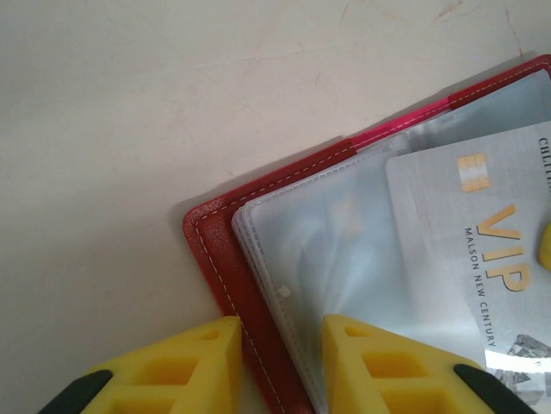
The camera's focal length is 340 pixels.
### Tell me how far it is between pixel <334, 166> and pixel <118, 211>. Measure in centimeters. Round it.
The distance is about 6 cm.

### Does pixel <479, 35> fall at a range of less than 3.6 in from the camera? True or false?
False.

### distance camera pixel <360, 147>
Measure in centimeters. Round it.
That's 11 cm.

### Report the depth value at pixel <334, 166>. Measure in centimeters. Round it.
Pixel <334, 166> sits about 10 cm away.

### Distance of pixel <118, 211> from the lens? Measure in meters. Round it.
It's about 0.09 m away.

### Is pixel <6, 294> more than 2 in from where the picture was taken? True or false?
True.

